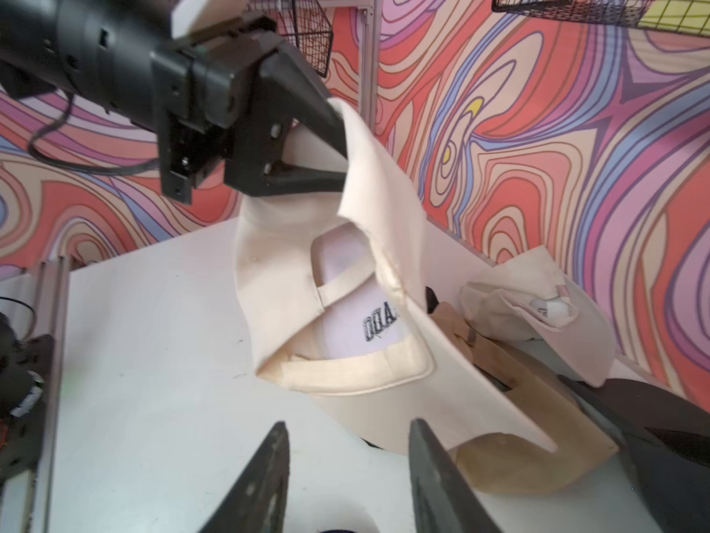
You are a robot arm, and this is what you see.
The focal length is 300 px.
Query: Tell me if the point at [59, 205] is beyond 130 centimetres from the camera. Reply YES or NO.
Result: NO
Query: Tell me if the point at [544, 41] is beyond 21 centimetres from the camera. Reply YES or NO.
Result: YES
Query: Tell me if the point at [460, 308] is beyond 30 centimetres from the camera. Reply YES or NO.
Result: YES
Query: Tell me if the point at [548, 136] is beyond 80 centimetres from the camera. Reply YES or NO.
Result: NO
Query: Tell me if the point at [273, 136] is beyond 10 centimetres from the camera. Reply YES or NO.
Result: YES
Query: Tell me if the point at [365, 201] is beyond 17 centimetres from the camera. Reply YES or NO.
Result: NO
